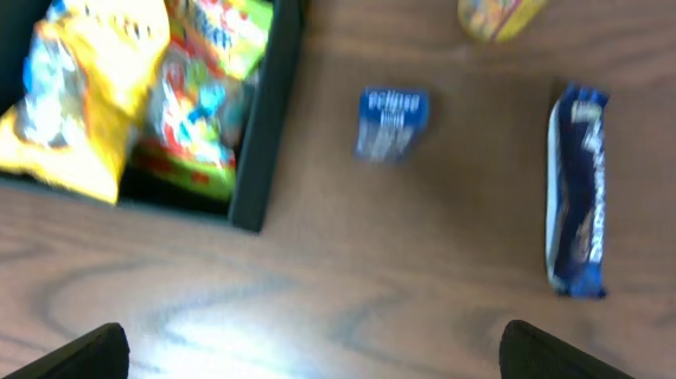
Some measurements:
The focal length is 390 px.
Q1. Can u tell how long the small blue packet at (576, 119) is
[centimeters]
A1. Best guess, 14.9 cm.

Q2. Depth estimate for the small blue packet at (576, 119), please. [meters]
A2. The small blue packet at (576, 119) sits about 0.269 m away.

